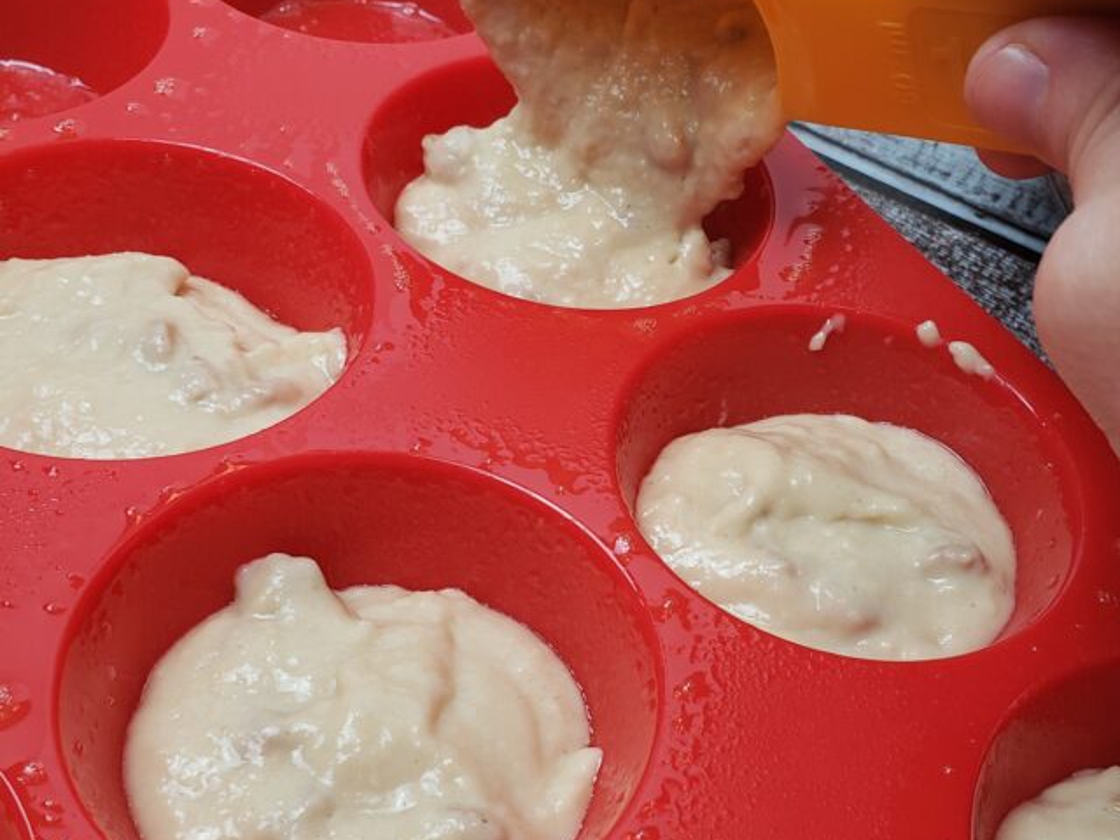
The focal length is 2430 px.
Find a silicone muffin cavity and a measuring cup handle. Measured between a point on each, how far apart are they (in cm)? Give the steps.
Silicone muffin cavity: at (361, 553), depth ≈ 34.0 cm
Measuring cup handle: at (900, 39), depth ≈ 32.6 cm
Offset across the image ≈ 10.1 cm
Depth offset = 34.0 − 32.6 = 1.4 cm
Total distance = √(offset across the image² + depth offset²) = √(10.1² + 1.4²) = 10.2 cm
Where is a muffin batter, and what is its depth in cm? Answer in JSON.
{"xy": [359, 756], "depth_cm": 30.8}
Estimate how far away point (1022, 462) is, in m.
0.36
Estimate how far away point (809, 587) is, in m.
0.34
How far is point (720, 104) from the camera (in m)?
0.35
